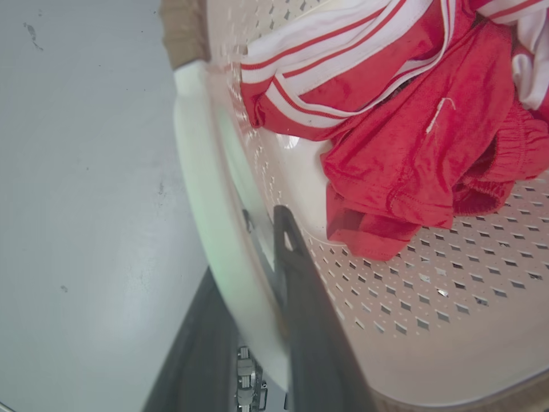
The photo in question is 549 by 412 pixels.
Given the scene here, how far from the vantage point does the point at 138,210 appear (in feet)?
1.673

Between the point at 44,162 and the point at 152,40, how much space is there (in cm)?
27.5

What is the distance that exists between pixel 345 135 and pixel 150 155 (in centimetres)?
36.4

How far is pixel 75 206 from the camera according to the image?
489 millimetres

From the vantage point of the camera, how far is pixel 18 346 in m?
0.465

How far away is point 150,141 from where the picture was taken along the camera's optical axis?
1.564 ft

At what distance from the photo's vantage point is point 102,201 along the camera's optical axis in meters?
0.495

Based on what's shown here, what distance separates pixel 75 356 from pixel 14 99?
1.399 feet

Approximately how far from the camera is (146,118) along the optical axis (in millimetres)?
464

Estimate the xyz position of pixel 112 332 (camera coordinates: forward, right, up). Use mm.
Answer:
(445, -261, -205)

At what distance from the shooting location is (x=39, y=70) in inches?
16.19

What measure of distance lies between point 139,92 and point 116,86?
0.122 ft

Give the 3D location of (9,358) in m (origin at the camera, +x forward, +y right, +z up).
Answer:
(0.460, -0.463, -0.268)

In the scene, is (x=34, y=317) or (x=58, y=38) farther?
(x=34, y=317)

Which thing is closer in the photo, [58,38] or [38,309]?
[58,38]

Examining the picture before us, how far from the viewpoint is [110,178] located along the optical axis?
485 millimetres

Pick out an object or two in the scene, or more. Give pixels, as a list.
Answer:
- laundry basket [474,320]
